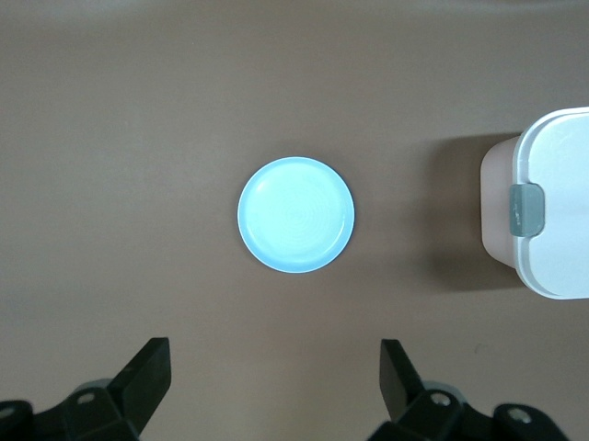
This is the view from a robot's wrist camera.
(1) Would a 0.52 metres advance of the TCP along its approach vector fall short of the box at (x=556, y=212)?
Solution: no
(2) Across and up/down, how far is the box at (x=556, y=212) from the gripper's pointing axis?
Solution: right: 33.0 centimetres, up: 5.3 centimetres
